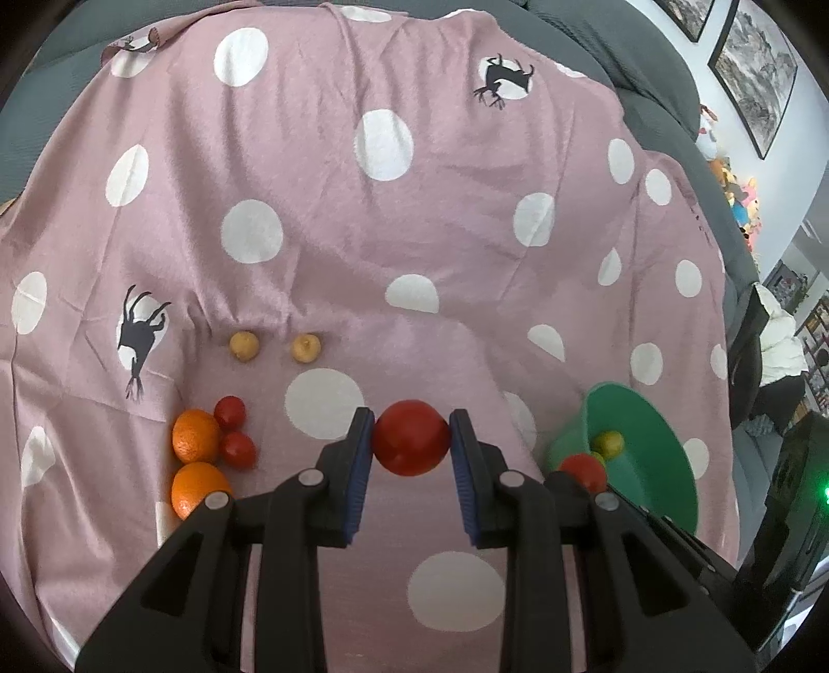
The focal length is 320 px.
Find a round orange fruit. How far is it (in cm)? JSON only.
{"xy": [197, 480], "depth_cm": 14.3}
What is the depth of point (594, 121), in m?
0.29
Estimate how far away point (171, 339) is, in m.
0.20
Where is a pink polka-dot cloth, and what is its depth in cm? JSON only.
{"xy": [433, 197], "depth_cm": 31.1}
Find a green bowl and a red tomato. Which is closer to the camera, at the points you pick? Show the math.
Green bowl: at (652, 473), depth: about 28.5 cm
Red tomato: at (410, 438), depth: about 10.8 cm
Depths: 10.8 < 28.5
Answer: red tomato
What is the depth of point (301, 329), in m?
0.28
